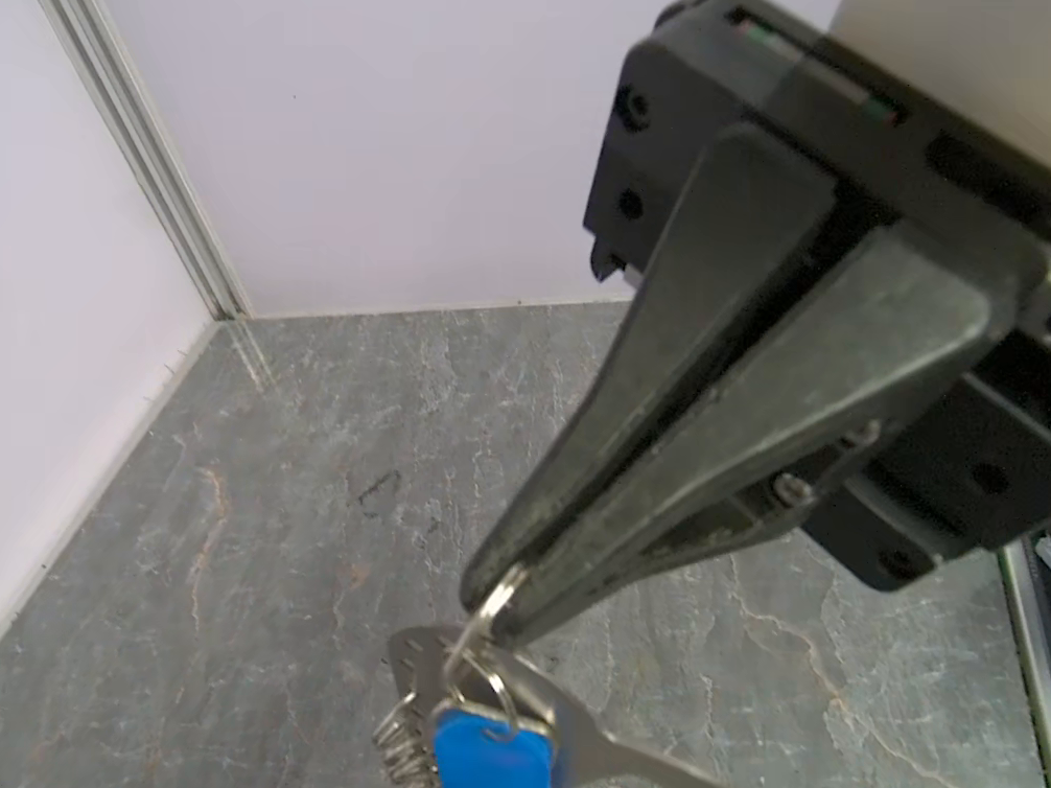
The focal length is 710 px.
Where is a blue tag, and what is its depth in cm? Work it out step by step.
Location: (492, 763)
Endpoints: (439, 778), (551, 785)
Size in pixels = √((551 − 439)² + (785 − 778)²) = 112 px
Actual size ≈ 1.8 cm
Distance = focal length × actual size / size in pixels = 710 × 1.8 / 112 = 11.4 cm
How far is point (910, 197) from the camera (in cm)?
10.3
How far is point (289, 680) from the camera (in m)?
0.49
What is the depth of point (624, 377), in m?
0.11
